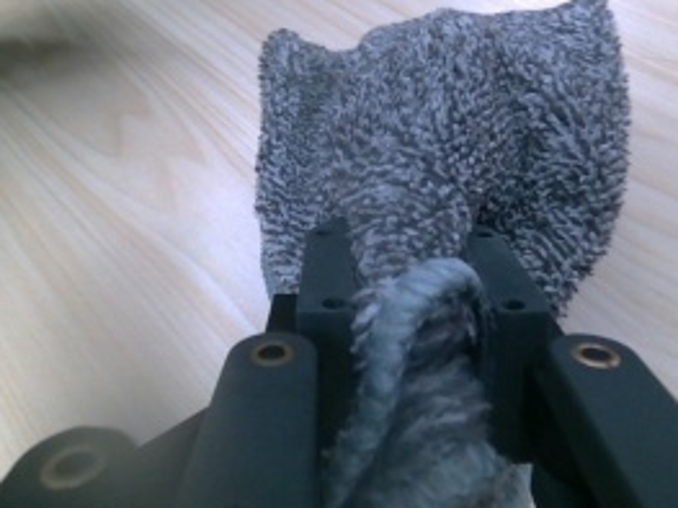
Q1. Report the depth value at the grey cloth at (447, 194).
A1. approx. 9.5 cm

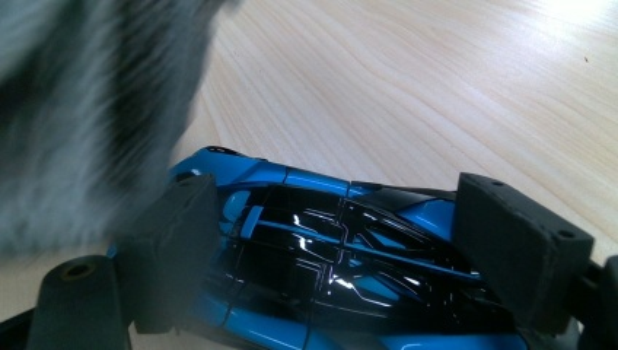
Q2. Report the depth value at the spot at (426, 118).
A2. approx. 16.5 cm

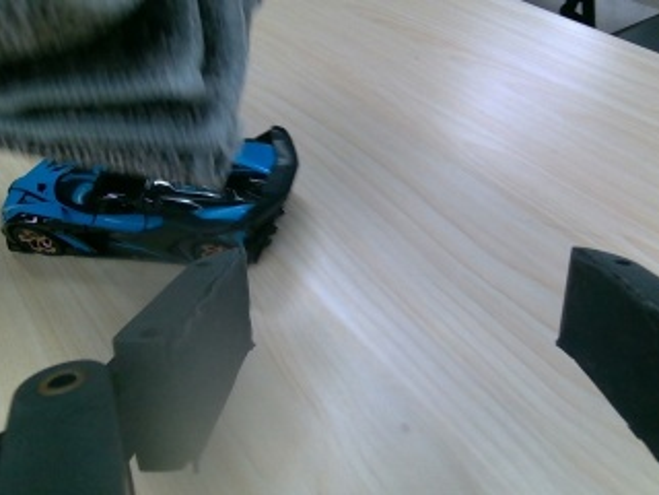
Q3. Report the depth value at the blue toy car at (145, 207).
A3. approx. 20.7 cm

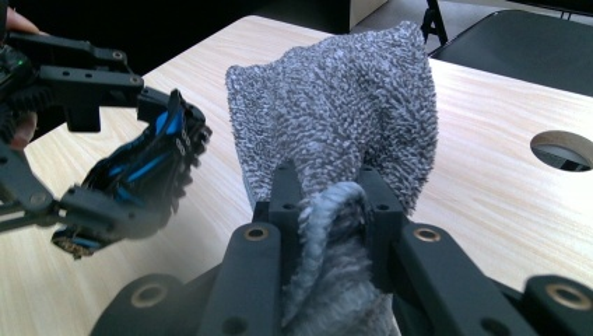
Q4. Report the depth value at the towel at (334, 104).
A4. approx. 11.2 cm

